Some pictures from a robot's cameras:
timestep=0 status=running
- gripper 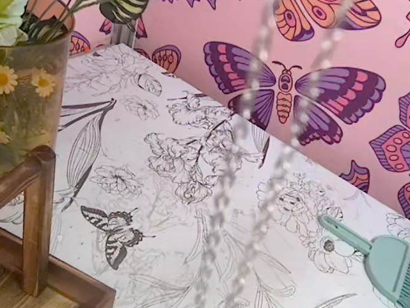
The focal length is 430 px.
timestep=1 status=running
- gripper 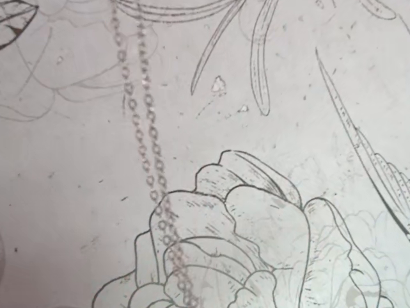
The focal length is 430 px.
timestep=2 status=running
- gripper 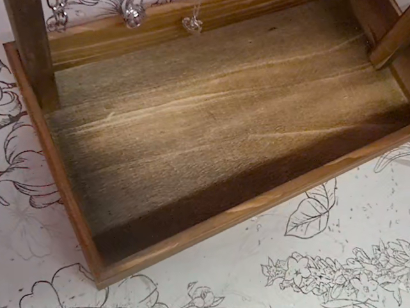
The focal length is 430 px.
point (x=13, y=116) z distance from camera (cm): 29.9
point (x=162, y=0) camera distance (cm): 36.0
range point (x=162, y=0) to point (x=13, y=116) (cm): 14.5
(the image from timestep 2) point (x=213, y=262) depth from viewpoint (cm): 28.8
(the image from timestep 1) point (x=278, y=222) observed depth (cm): 18.4
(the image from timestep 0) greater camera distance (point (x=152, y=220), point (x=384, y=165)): point (x=384, y=165)
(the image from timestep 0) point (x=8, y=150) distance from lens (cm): 46.6
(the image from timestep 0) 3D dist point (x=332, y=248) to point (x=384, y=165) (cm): 22.1
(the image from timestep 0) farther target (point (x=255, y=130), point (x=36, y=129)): point (x=255, y=130)
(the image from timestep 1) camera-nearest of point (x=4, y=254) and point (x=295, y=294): point (x=4, y=254)
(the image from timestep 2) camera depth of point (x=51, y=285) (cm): 26.4
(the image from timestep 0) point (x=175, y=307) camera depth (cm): 43.3
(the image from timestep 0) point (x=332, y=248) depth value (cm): 56.5
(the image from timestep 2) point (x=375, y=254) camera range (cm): 31.3
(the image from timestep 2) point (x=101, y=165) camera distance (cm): 29.5
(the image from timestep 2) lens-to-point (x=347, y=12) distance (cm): 39.5
